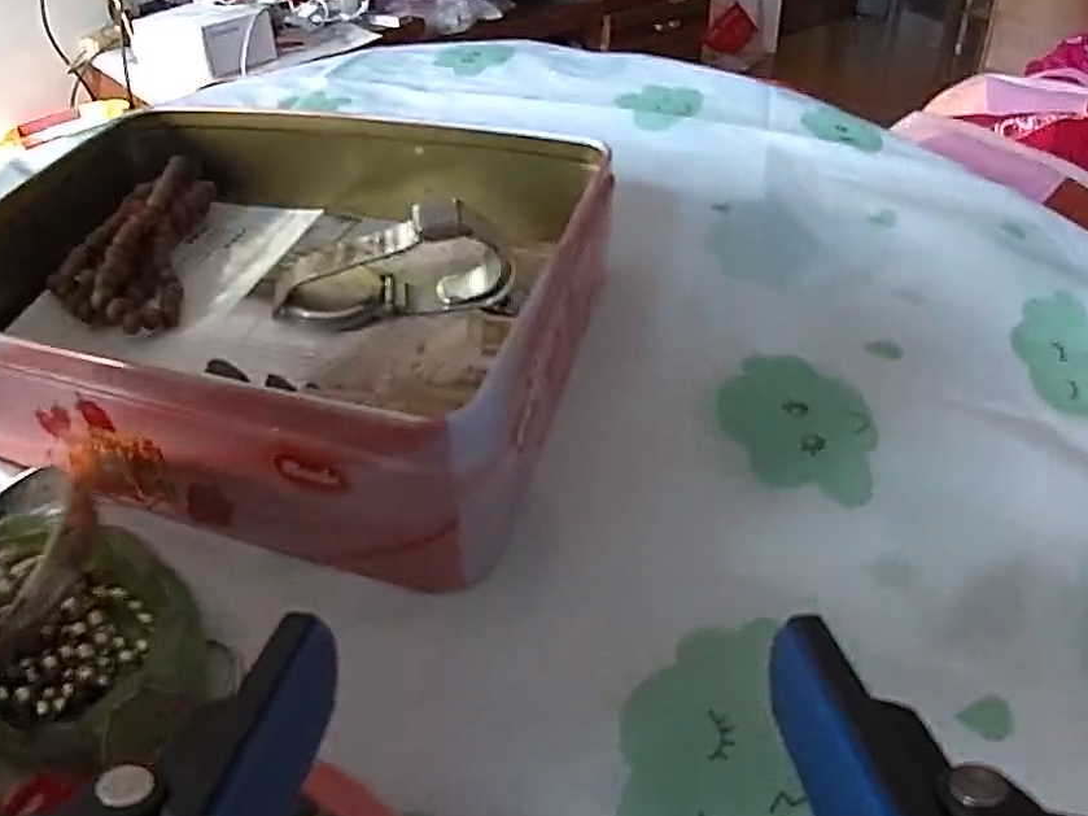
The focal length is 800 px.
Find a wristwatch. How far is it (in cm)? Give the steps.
Position in the image: (342, 284)
Endpoints: (383, 225), (397, 316)
Apparent size = √((397 - 383)² + (316 - 225)²) = 92 px
Real size ≈ 3.0 cm
Depth = focal length × real size / apparent size = 800 × 3.0 / 92 = 26.1 cm
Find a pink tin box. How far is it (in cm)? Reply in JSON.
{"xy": [363, 489], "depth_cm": 15.6}
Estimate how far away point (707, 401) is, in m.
0.223
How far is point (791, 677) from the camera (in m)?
0.102
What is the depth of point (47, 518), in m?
0.151
